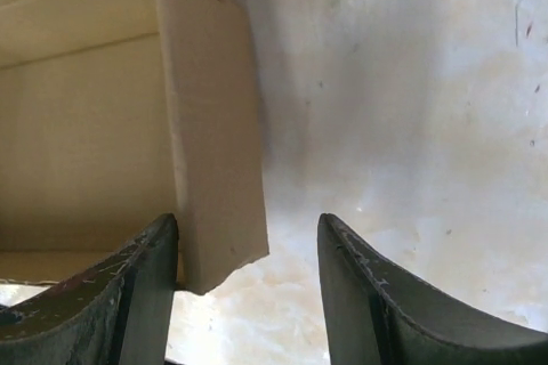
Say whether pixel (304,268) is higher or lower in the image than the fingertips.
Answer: lower
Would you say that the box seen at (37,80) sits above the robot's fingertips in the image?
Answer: yes
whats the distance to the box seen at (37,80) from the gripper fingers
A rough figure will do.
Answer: around 13 centimetres
